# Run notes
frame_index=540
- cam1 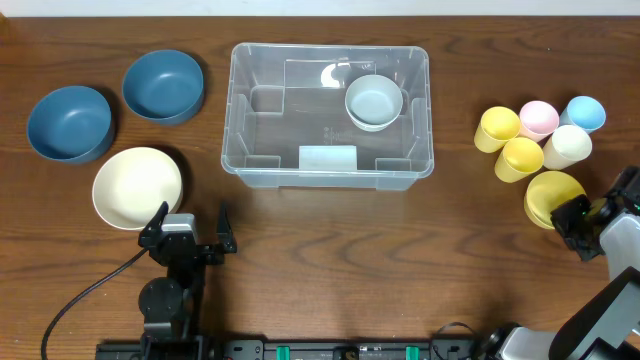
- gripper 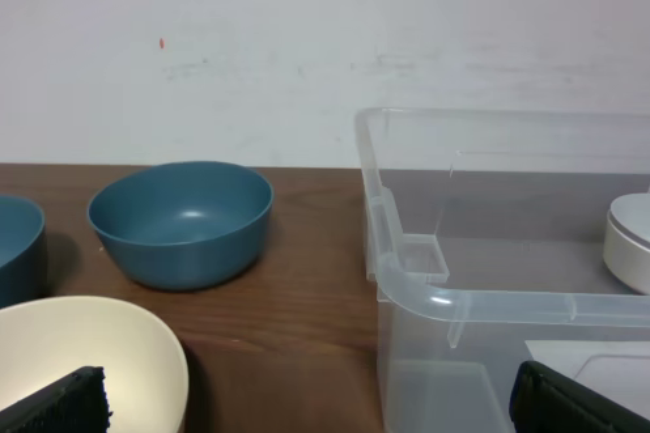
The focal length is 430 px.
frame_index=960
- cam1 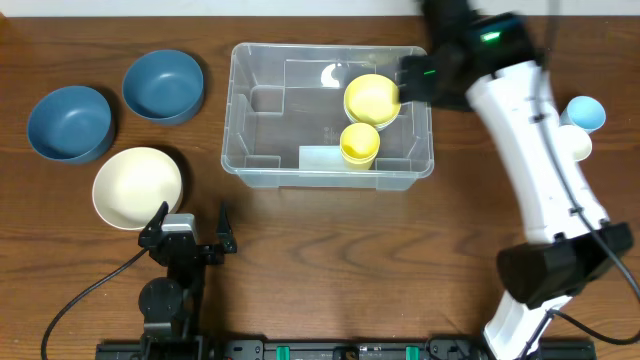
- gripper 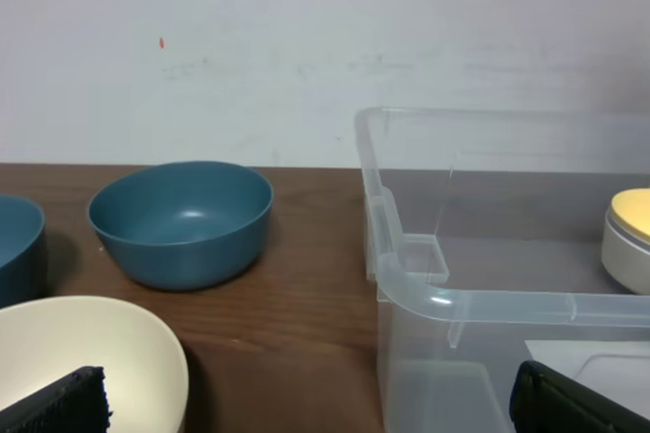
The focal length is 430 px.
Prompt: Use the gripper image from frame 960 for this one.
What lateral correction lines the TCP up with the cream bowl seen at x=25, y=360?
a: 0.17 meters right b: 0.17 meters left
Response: b

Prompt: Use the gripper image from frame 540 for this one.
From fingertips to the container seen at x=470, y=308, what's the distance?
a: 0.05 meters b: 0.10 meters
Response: b

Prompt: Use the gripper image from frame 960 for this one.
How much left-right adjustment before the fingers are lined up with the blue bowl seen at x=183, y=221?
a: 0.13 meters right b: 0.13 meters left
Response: b

